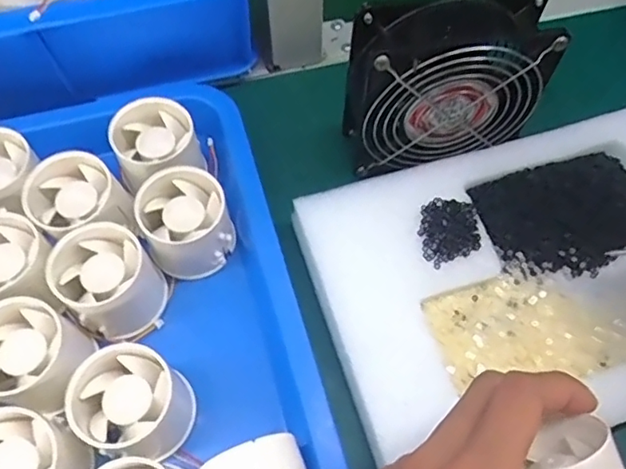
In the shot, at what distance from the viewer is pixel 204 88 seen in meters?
0.40

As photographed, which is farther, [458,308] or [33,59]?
[33,59]

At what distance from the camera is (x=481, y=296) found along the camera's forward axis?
0.34 metres

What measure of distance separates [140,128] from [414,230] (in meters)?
0.19

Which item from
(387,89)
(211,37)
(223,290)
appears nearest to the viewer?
(387,89)

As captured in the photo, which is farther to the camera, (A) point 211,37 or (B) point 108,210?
(A) point 211,37

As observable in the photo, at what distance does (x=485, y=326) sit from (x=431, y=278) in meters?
0.04

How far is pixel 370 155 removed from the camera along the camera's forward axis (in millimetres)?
375

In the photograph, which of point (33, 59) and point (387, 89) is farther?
point (33, 59)

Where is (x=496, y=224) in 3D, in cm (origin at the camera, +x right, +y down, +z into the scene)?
(11.6, -0.6, 35.3)

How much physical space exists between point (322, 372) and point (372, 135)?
0.15m

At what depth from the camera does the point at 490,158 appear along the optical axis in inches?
15.34

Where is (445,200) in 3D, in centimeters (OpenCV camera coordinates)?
(8.5, -2.2, 35.5)

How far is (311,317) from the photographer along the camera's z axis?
0.35m

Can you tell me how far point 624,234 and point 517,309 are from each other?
0.317ft

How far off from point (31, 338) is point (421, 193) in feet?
0.79

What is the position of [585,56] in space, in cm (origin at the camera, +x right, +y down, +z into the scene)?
(24.7, -16.1, 50.1)

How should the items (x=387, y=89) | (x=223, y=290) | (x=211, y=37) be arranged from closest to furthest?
1. (x=387, y=89)
2. (x=223, y=290)
3. (x=211, y=37)

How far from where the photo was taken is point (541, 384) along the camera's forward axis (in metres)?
0.23

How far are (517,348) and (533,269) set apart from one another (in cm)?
5.6

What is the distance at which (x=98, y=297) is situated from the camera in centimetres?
32.0

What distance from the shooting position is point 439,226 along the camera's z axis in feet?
1.13

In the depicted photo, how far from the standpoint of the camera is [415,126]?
35.9 centimetres
